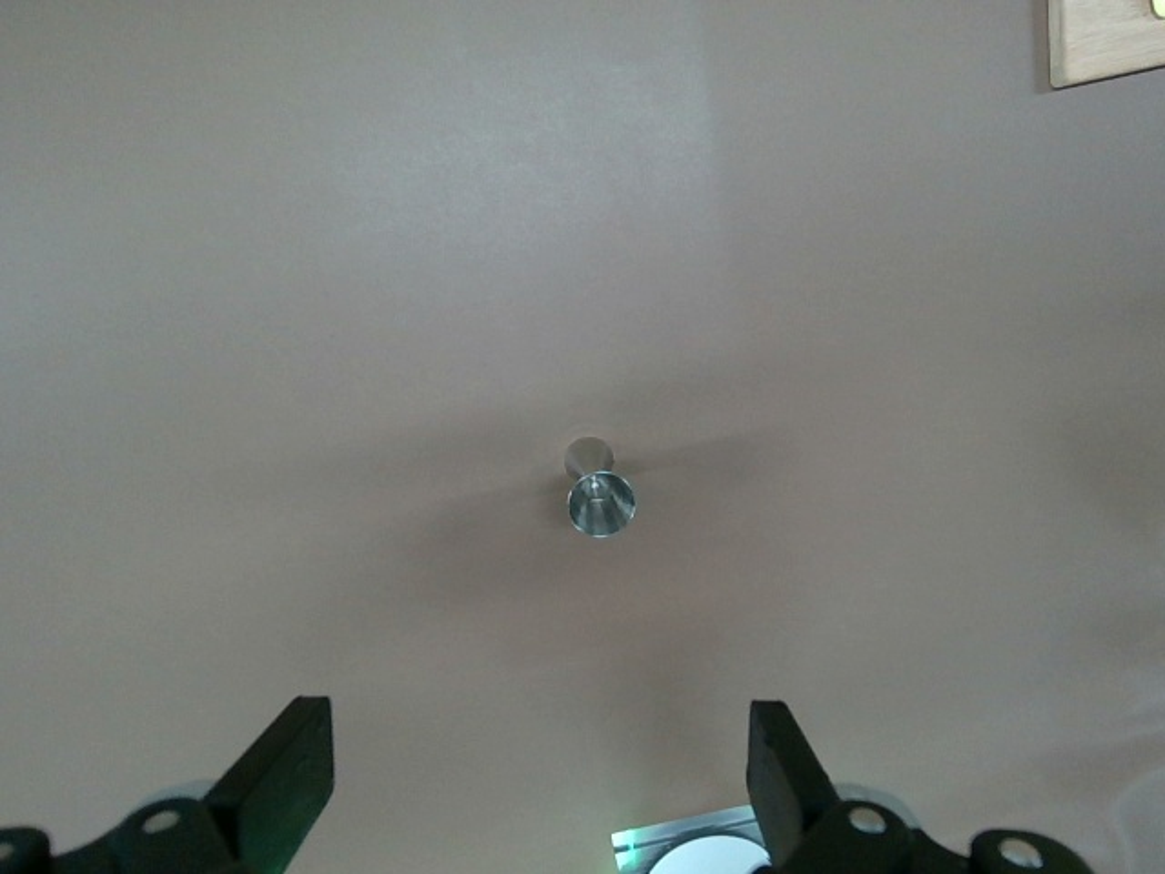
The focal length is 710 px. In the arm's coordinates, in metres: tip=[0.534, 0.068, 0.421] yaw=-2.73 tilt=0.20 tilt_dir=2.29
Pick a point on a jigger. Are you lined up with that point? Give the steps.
Jigger: at (599, 496)
Where the gripper would land: (542, 376)
Offset right in the picture ≈ 0.037 m
Offset up in the picture ≈ -0.066 m
Picture right, in the arm's axes = (cos(yaw), sin(yaw)) = (cos(-2.73), sin(-2.73)) = (-0.916, -0.400)
Picture up, in the arm's axes = (-sin(yaw), cos(yaw)) = (0.400, -0.916)
Move = offset right × picture right + offset up × picture up = 0.037 × (-0.916, -0.400) + (-0.066) × (0.400, -0.916) = (-0.060, 0.046) m
Goal = tip + move = (0.534, 0.068) + (-0.060, 0.046) = (0.474, 0.114) m
Distance to move = √((-0.060)² + 0.046²) = 0.076 m
Lined up (within 0.02 m)? 0.076 ≥ 0.02, so no
